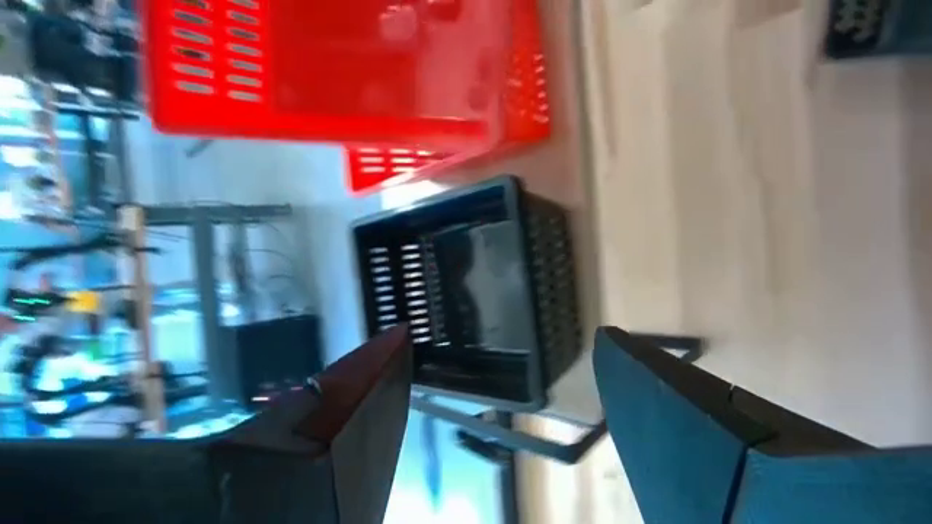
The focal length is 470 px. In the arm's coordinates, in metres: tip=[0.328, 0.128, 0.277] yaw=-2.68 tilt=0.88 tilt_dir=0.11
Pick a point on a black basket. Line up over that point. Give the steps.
Black basket: at (468, 275)
Going straight down, the gripper lands at: (826, 271)
Offset right in the image ≈ -0.168 m
Offset up in the image ≈ -0.005 m
Image right, in the arm's axes = (cos(yaw), sin(yaw)) = (cos(-2.68), sin(-2.68)) = (-0.895, -0.445)
Image up, in the arm's axes = (-sin(yaw), cos(yaw)) = (0.445, -0.895)
Move = offset right × image right + offset up × image up = -0.168 × (-0.895, -0.445) + (-0.005) × (0.445, -0.895) = (0.148, 0.079) m
Target = tip + move = (0.328, 0.128) + (0.148, 0.079) = (0.476, 0.207) m
Length of the move = √(0.148² + 0.079²) = 0.168 m
Already lined up (within 0.02 m)? 0.168 ≥ 0.02, so no
